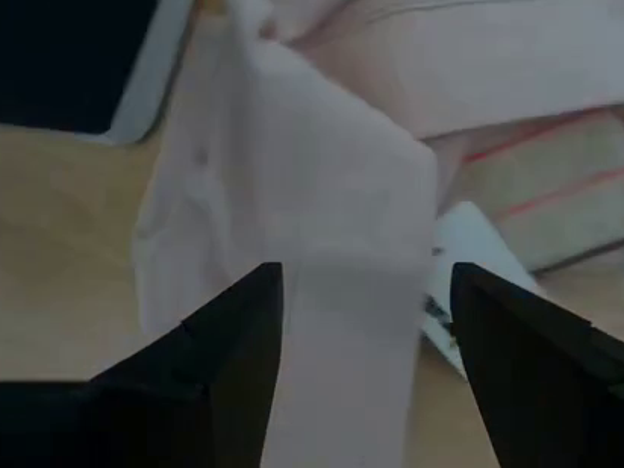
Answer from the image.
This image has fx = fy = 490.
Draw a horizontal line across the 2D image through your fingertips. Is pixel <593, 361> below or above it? Pixel <593, 361> appears below the fingertips in the 2D image.
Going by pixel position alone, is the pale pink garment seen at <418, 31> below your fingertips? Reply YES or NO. NO.
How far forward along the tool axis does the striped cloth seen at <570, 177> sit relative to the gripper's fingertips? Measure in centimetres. 4.8cm in the pointing direction.
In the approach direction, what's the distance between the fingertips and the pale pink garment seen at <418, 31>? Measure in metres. 0.060m more.
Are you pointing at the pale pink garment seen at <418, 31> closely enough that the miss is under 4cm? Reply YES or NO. NO.
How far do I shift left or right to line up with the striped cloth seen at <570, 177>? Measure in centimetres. 6.7cm to the right or so.
